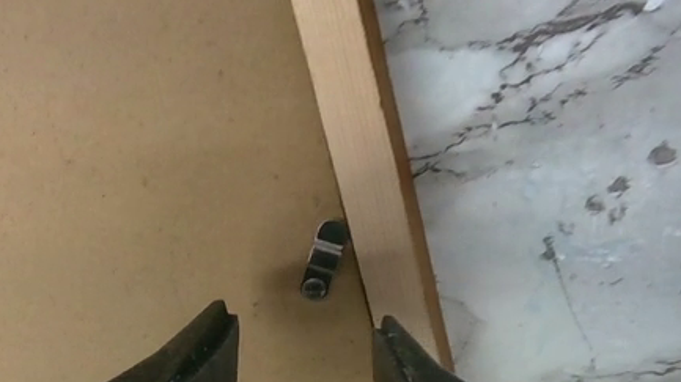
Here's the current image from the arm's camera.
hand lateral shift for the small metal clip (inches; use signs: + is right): 0.3
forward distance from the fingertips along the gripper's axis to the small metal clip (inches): 1.0
